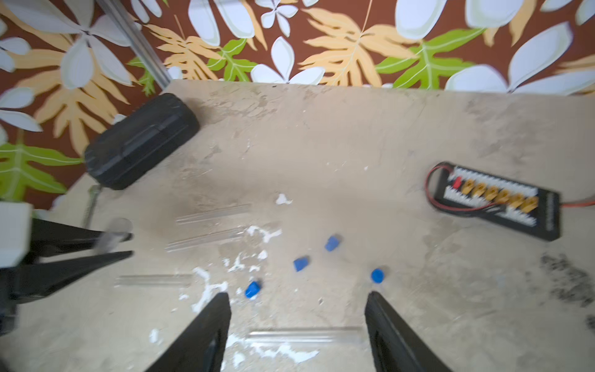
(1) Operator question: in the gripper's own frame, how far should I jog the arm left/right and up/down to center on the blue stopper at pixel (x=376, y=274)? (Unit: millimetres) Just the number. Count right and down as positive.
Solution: (107, 137)
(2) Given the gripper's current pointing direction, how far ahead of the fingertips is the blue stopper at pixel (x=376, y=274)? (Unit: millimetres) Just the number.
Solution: 139
